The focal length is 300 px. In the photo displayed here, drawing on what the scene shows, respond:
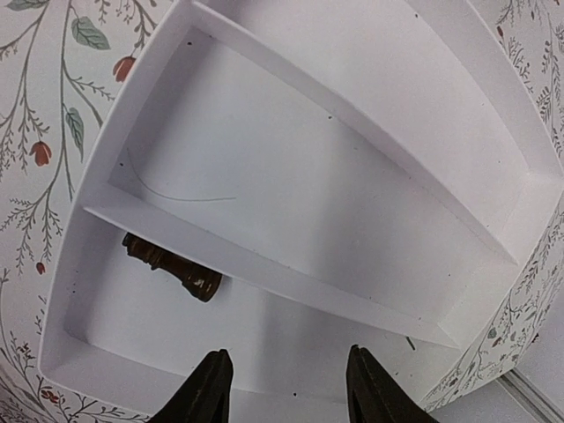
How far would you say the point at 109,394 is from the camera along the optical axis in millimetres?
125

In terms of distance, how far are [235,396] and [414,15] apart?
25.8 centimetres

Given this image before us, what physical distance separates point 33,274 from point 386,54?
0.718 ft

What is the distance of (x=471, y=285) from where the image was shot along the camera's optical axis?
8.14 inches

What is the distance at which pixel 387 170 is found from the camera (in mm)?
153

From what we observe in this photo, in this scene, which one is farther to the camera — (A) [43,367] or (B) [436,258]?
(B) [436,258]

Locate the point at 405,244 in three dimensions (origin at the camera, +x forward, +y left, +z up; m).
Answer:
(0.174, -0.075, -0.022)

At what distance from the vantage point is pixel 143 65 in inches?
3.19

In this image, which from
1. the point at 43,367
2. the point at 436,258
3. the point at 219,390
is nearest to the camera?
the point at 219,390

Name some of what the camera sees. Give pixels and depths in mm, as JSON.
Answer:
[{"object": "white tray", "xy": [291, 159], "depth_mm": 138}]

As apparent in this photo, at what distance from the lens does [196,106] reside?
119 mm

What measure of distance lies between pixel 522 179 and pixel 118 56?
0.283 meters

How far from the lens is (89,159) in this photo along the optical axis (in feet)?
0.268

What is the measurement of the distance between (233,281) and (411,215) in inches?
4.28

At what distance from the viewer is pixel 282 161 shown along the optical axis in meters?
0.137

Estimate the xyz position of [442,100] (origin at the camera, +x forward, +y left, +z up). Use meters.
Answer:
(0.148, -0.091, 0.062)

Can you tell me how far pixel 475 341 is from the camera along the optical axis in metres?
0.260

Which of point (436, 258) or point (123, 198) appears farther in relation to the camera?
point (436, 258)
